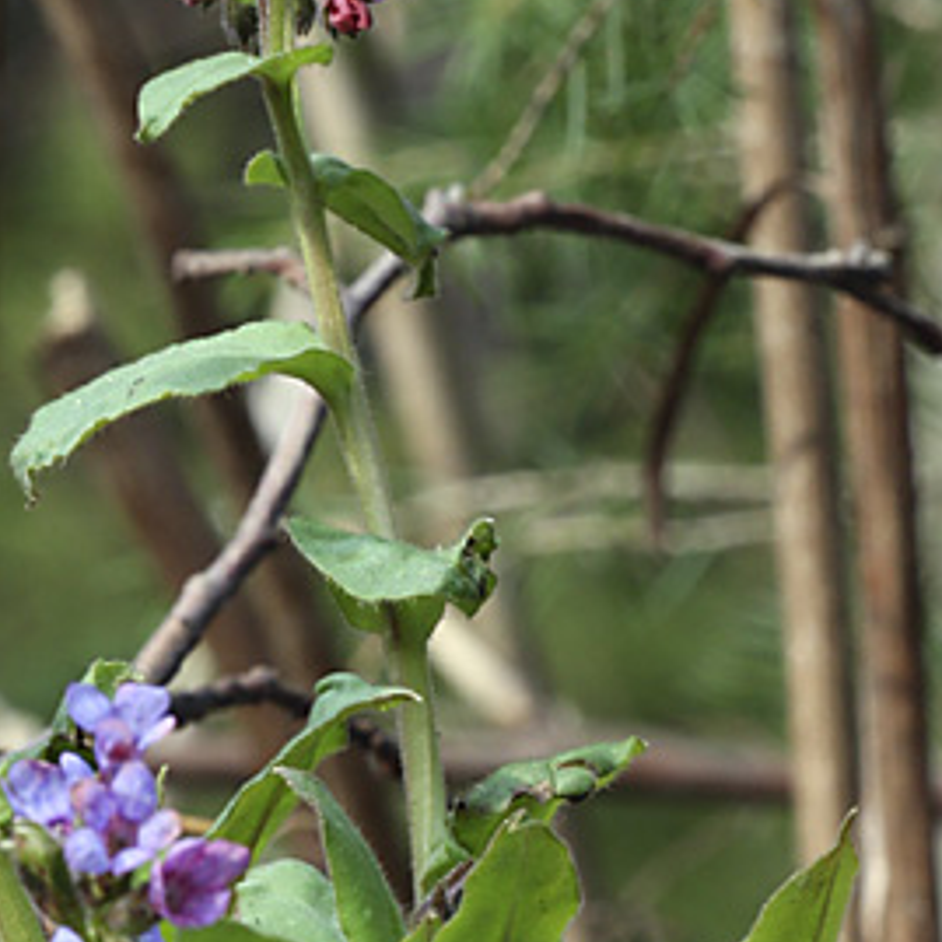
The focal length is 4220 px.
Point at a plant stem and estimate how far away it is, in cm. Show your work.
Location: (362, 471)
Edge pixels: (285, 85), (425, 877)
Apparent size = √((425 − 285)² + (877 − 85)²) = 804 px
True size ≈ 8.6 cm
Distance = focal length × true size ÷ apparent size = 4220 × 8.6 ÷ 804 = 45.1 cm
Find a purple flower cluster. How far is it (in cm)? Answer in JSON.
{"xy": [99, 877], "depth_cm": 40.0}
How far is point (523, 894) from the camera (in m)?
0.43
